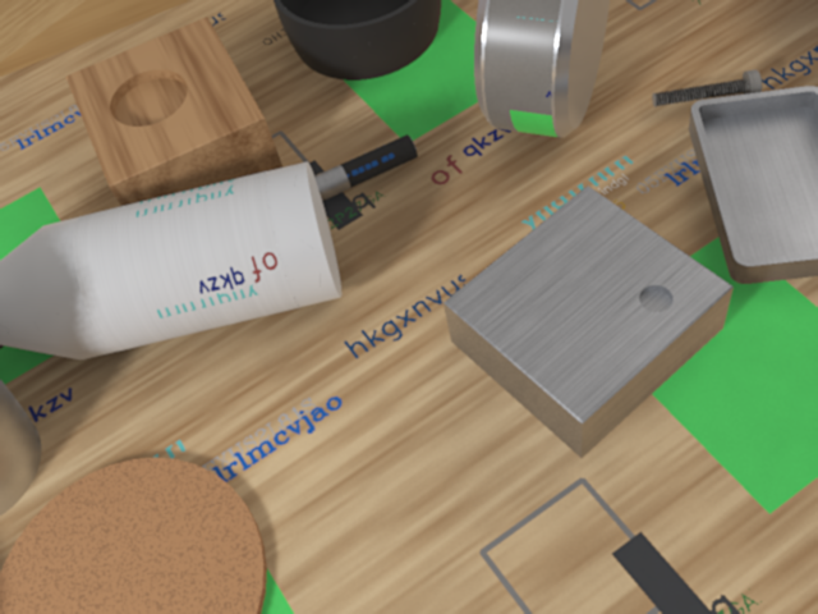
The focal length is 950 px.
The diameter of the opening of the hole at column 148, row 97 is 0.032 meters.
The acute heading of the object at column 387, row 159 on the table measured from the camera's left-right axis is 25 degrees.
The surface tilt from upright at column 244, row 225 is 67 degrees.
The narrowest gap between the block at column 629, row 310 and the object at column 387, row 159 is 0.074 meters.
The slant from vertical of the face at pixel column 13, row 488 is 7 degrees.
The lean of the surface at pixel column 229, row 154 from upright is 0 degrees.
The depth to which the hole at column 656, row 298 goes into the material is 0.003 meters.
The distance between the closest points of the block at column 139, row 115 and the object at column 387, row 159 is 0.014 meters.
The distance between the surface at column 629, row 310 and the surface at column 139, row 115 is 0.212 meters.
